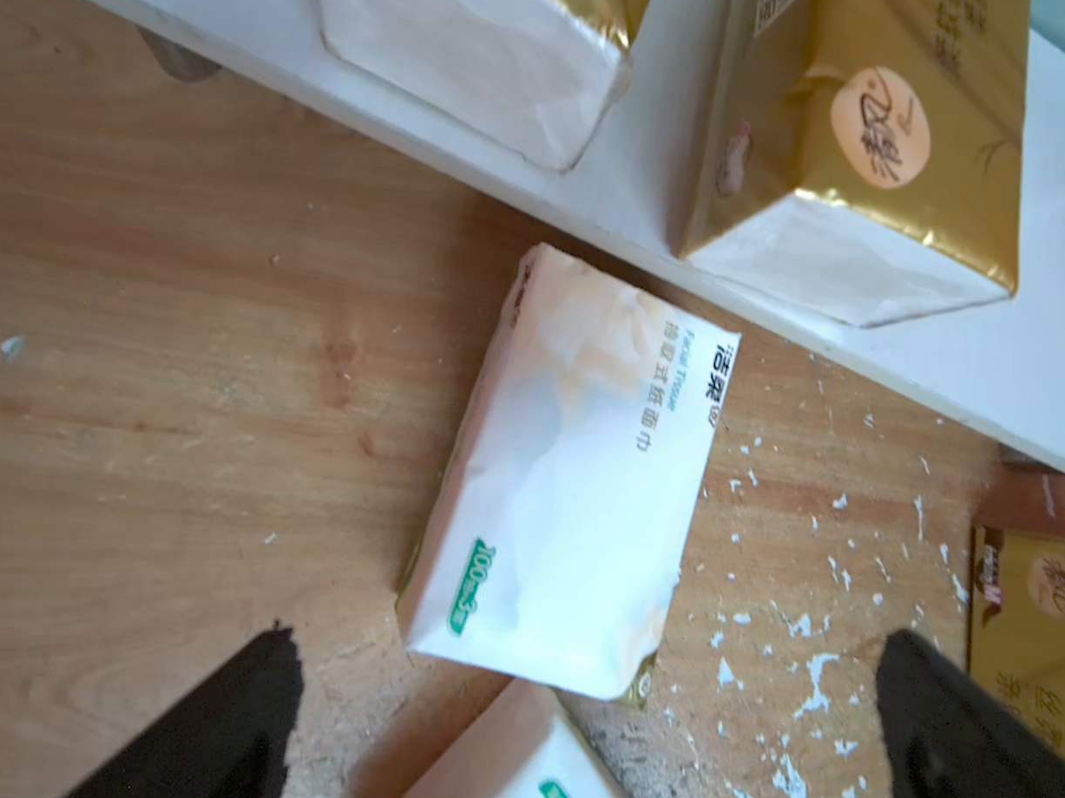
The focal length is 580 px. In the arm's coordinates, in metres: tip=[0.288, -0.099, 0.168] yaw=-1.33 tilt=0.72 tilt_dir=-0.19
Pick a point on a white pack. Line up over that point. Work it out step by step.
White pack: at (544, 576)
Going straight down, the gripper lands at: (473, 549)
Error right in the picture: about 0.024 m
Error up in the picture: about -0.009 m
Picture right, in the arm's axes = (cos(yaw), sin(yaw)) = (cos(-1.33), sin(-1.33)) = (0.238, -0.971)
Picture up, in the arm's axes = (-sin(yaw), cos(yaw)) = (0.971, 0.238)
Move = error right * picture right + error up * picture up = 0.024 * (0.238, -0.971) + (-0.009) * (0.971, 0.238) = (-0.003, -0.025) m
Target = tip + move = (0.288, -0.099) + (-0.003, -0.025) = (0.285, -0.124) m
Length of the move = sqrt((-0.003)^2 + (-0.025)^2) = 0.025 m
Lined up before the move (within 0.02 m)? 0.025 >= 0.02, so no
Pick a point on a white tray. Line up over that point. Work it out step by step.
White tray: at (1048, 370)
Going straight down, the gripper lands at: (473, 549)
Error right in the picture: about 0.262 m
Error up in the picture: about 0.061 m
Picture right, in the arm's axes = (cos(yaw), sin(yaw)) = (cos(-1.33), sin(-1.33)) = (0.238, -0.971)
Picture up, in the arm's axes = (-sin(yaw), cos(yaw)) = (0.971, 0.238)
Move = error right * picture right + error up * picture up = 0.262 * (0.238, -0.971) + 0.061 * (0.971, 0.238) = (0.122, -0.240) m
Target = tip + move = (0.288, -0.099) + (0.122, -0.240) = (0.410, -0.339) m
Length of the move = sqrt(0.122^2 + (-0.240)^2) = 0.269 m
Lined up before the move (within 0.02 m)? 0.269 >= 0.02, so no
